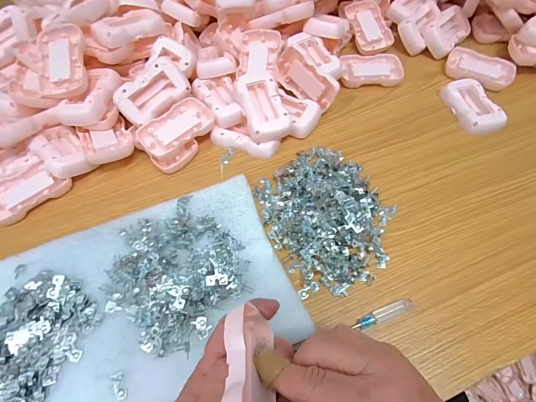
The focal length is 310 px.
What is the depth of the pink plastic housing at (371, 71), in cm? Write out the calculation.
Edges: (341, 75), (404, 73)
Actual size ≈ 9.0 cm
Size in the image = √((404 − 341)² + (75 − 73)²) = 63 px
Depth = focal length × actual size / size in the image = 310 × 9.0 / 63 = 44.3 cm
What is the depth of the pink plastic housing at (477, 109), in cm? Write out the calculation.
Edges: (450, 82), (494, 131)
Actual size ≈ 8.7 cm
Size in the image = √((494 − 450)² + (131 − 82)²) = 66 px
Depth = focal length × actual size / size in the image = 310 × 8.7 / 66 = 40.9 cm
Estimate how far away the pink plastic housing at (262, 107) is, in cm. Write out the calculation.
Edges: (250, 74), (275, 140)
Actual size ≈ 8.6 cm
Size in the image = √((275 − 250)² + (140 − 74)²) = 71 px
Depth = focal length × actual size / size in the image = 310 × 8.6 / 71 = 37.5 cm
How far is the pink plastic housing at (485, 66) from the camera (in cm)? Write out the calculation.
Edges: (447, 60), (513, 79)
Actual size ≈ 9.9 cm
Size in the image = √((513 − 447)² + (79 − 60)²) = 69 px
Depth = focal length × actual size / size in the image = 310 × 9.9 / 69 = 44.5 cm
